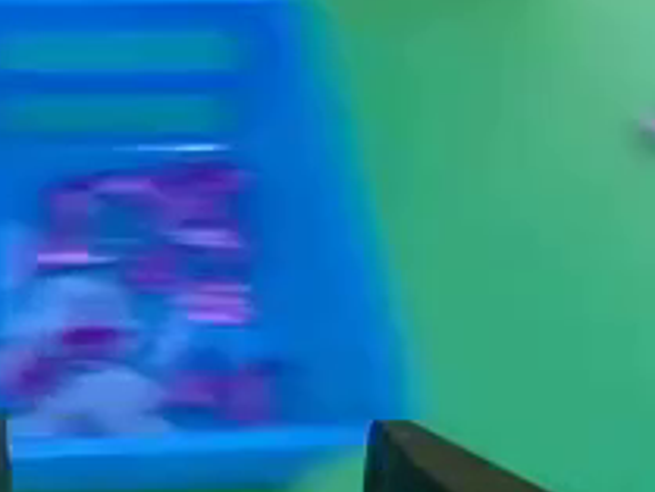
Along the camera's viewing axis, pixel x=318, y=415 is 27.4 centimeters out.
The distance from pixel x=318, y=415 to pixel x=51, y=64 is 14.3 centimeters.
Pixel x=51, y=64 lies at roughly 32.2 centimeters from the camera.
In this image, the depth of pixel x=484, y=490 is roughly 8.8 centimeters.
Pixel x=170, y=4 has a depth from the camera of 30.8 centimeters.
In this image, the depth of pixel x=258, y=393 is roughly 29.7 centimeters.
